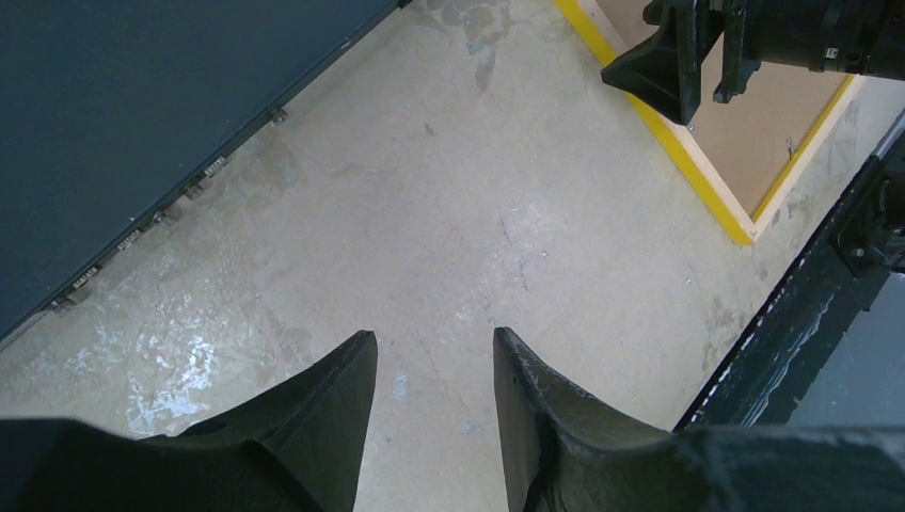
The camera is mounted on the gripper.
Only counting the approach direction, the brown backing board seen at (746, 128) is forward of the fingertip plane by 13 in.
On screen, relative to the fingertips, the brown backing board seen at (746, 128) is higher.
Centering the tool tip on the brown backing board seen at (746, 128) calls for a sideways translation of 12 in right.
